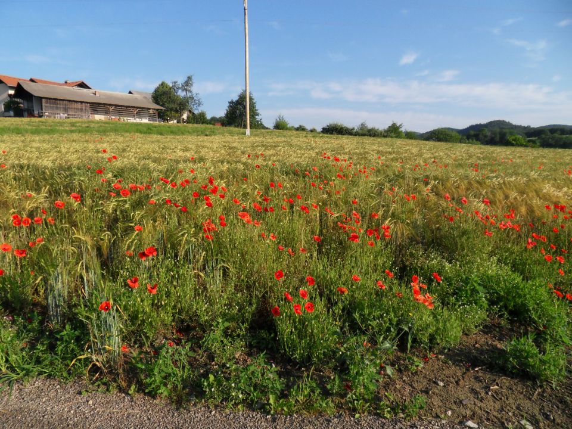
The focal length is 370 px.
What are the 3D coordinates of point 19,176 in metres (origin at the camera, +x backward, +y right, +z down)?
(-4.84, -3.48, -0.49)

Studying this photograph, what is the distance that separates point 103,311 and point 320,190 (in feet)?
10.7

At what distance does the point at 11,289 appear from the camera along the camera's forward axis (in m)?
2.78

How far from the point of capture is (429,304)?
2.58 meters

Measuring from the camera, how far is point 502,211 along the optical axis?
16.2ft

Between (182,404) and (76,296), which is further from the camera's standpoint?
(76,296)

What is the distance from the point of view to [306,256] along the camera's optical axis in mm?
3486

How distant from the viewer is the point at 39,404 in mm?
2006

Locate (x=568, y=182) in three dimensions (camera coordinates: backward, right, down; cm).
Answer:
(-689, 526, -60)

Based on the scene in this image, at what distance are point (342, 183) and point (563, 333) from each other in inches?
130

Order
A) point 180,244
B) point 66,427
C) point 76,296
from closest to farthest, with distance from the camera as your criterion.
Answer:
1. point 66,427
2. point 76,296
3. point 180,244

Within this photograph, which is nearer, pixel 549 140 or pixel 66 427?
pixel 66 427

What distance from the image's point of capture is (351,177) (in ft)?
19.4

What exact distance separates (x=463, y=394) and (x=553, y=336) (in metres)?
1.04

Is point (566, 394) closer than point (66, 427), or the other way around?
point (66, 427)

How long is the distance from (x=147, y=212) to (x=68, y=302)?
1150 millimetres

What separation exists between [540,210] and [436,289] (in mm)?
2790

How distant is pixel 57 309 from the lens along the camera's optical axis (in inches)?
103

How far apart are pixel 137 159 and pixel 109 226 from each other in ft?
11.2

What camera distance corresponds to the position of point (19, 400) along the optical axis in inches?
79.6

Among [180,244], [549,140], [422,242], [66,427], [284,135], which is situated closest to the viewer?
[66,427]

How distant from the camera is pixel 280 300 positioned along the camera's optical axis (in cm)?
279

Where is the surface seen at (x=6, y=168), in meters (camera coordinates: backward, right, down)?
(-5.11, -3.85, -0.63)
